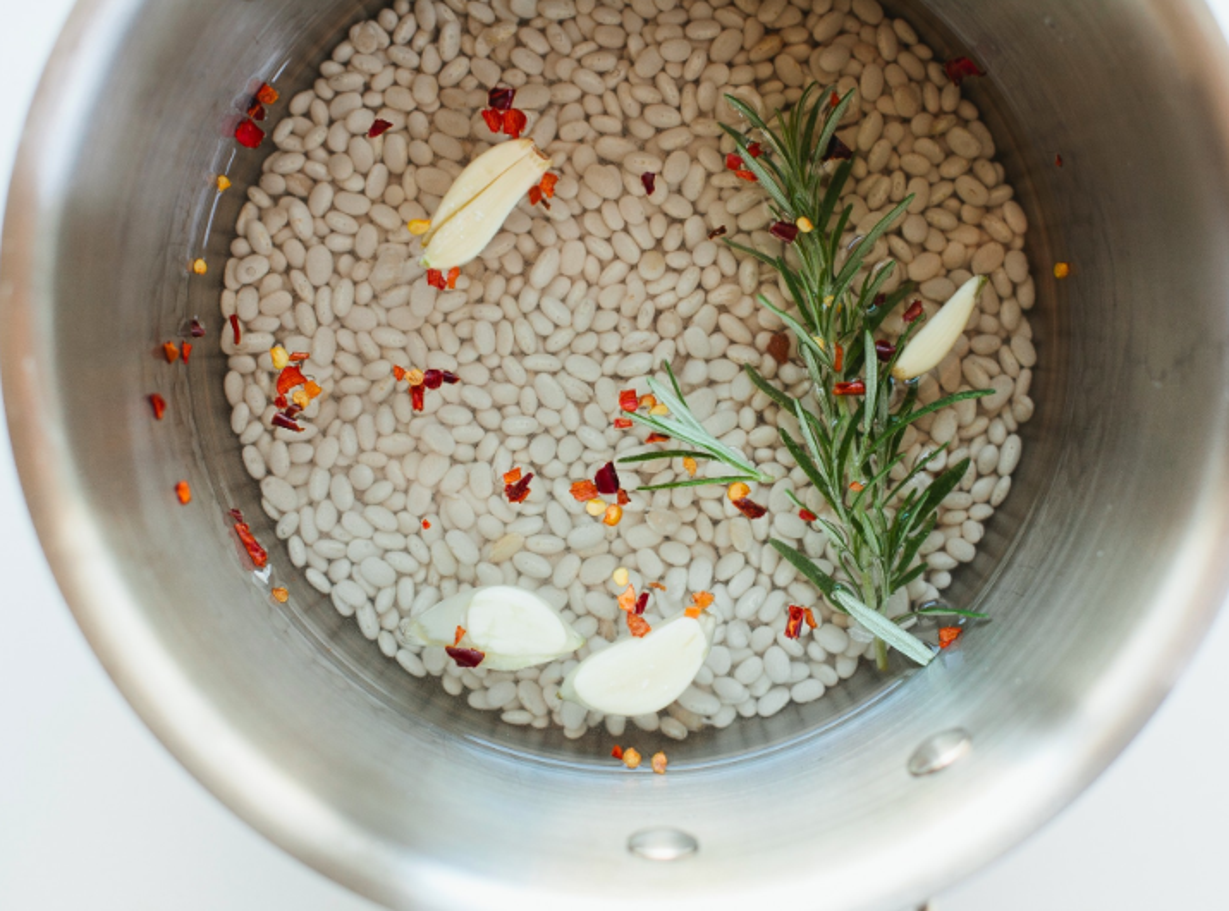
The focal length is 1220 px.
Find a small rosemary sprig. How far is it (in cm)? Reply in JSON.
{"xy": [839, 379], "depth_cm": 25.2}
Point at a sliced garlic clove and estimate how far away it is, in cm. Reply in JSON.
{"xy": [501, 626], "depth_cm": 26.2}
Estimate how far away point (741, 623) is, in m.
0.273
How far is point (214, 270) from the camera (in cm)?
26.7
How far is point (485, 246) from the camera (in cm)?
27.0
